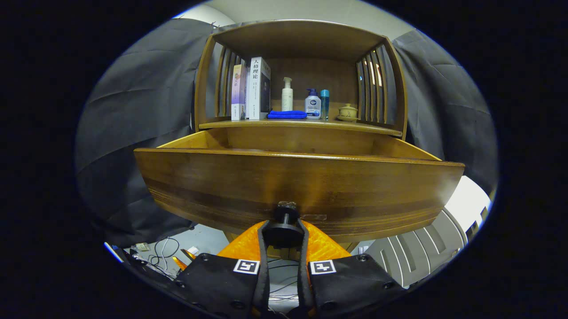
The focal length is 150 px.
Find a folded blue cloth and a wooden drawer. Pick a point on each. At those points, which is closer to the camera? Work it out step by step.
Folded blue cloth: pixel (287, 114), depth ≈ 46.2 cm
Wooden drawer: pixel (297, 182), depth ≈ 13.3 cm
Comparison: 13.3 < 46.2
Answer: wooden drawer
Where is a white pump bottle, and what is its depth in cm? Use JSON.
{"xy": [287, 95], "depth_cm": 49.1}
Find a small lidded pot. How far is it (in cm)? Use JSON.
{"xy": [347, 112], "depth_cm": 47.8}
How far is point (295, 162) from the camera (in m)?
0.126
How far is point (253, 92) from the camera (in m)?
0.404
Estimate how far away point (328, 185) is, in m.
0.131
